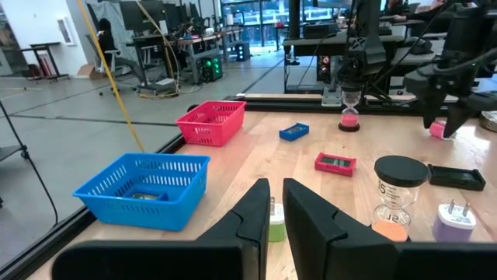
Consider the blue block located at <296, 131>. Is the blue bin located at <166, 175> to its right or its left in the image?
Answer:
Left
In image coordinates, must the blue bin located at <166, 175> move up or down to reach the blue block located at <296, 131>?
Answer:
Up
